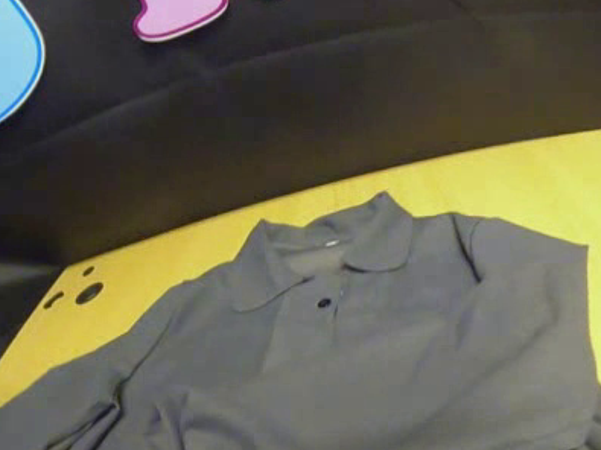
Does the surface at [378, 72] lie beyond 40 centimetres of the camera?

yep

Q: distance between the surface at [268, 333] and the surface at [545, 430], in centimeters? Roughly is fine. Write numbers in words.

twenty-nine centimetres

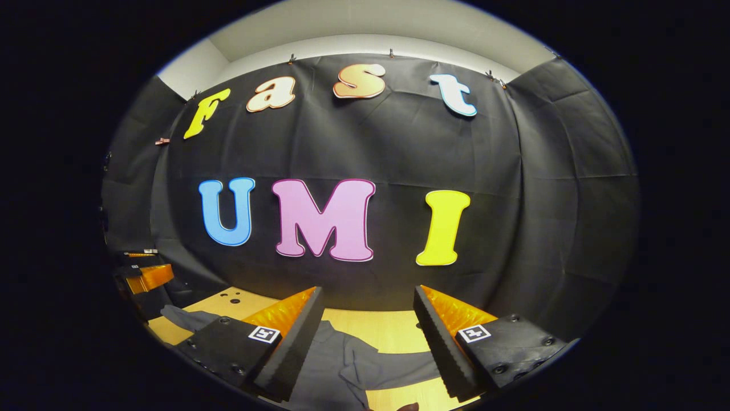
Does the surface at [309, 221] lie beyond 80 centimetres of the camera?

nope

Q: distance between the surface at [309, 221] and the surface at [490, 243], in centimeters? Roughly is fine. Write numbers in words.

sixty-nine centimetres

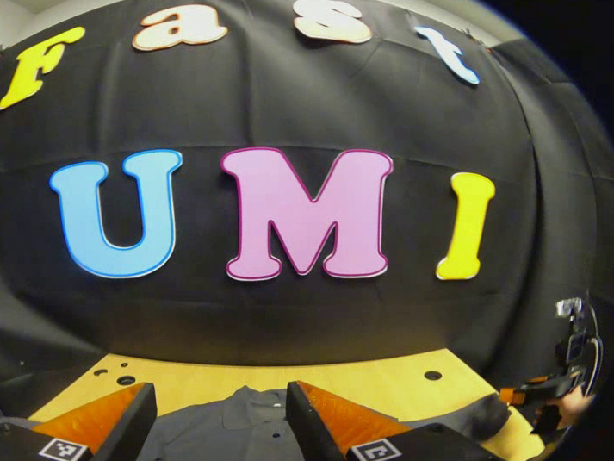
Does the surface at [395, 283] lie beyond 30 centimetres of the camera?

yep

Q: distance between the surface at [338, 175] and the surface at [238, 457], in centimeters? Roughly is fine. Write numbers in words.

sixty-five centimetres

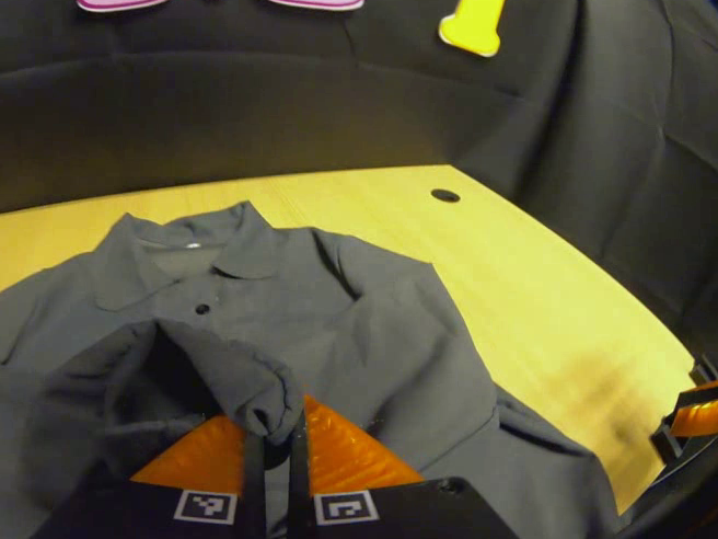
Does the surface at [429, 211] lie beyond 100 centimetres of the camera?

nope

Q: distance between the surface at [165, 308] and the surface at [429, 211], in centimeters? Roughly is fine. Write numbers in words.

forty-two centimetres

